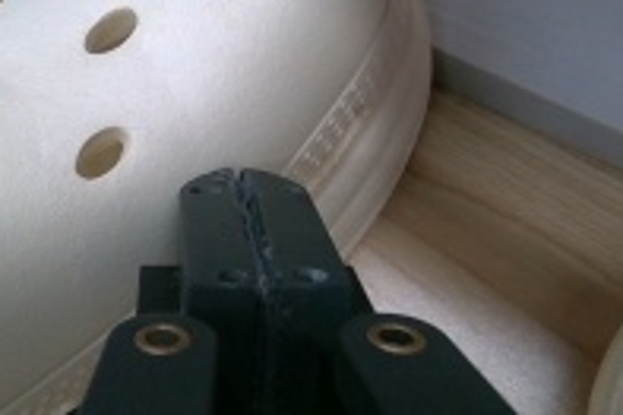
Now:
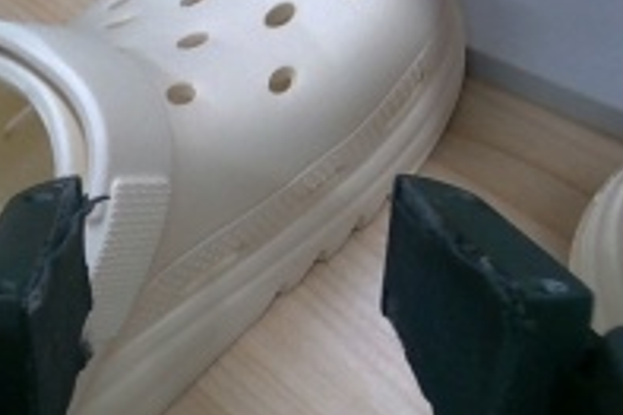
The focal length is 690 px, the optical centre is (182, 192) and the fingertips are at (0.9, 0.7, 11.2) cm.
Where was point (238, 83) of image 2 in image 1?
[22, 165]
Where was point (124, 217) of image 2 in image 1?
out of view
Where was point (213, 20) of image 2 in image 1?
[5, 42]
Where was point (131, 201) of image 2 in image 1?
out of view
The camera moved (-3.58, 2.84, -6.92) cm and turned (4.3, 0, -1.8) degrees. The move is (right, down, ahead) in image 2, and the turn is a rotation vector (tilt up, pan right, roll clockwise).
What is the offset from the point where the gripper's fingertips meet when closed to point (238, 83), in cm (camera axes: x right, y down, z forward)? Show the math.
In image 1: (22, 165)
Lens distortion: small
Corrected for the turn = (22, 165) rotated by (-4.3, 0, 1.8) degrees = (22, 212)
Shift in x = 22 - 238 = -216 px
Pixels from centre = 22 - 182 = -160 px
Depth = (focal length * move right - pixels from centre * move ahead) / shift = (690 * (-3.58) - (-160) * (-6.92)) / (-216) = (-2470.2 - 1107.2) / (-216) = -3577.4 / (-216) = 16.6 cm
Right of the camera = (x - centre x) * depth / focal length = (238 - 182) * 16.6 / 690 = 1.3 cm
Down from the camera = (y - centre y) * depth / focal length = (83 - 192) * 16.6 / 690 = -2.6 cm
Offset = (right, down, depth) - fingertips = (1.3, -2.6, 16.6) - (0.9, 0.7, 11.2) = (0.4, -3.3, 5.4) cm
Between the fingers? no
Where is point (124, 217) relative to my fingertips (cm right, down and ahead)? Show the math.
In image 1: out of view, so can't triangulate
Depth by eye: about 13.4 cm
Right of the camera = (x - centre x) * depth / focal length = (124 - 182) * 13.4 / 690 = -1.1 cm
Down from the camera = (y - centre y) * depth / focal length = (217 - 192) * 13.4 / 690 = 0.5 cm
Offset = (right, down, depth) - fingertips = (-1.1, 0.5, 13.4) - (0.9, 0.7, 11.2) = (-2.0, -0.2, 2.2) cm
Between the fingers? no
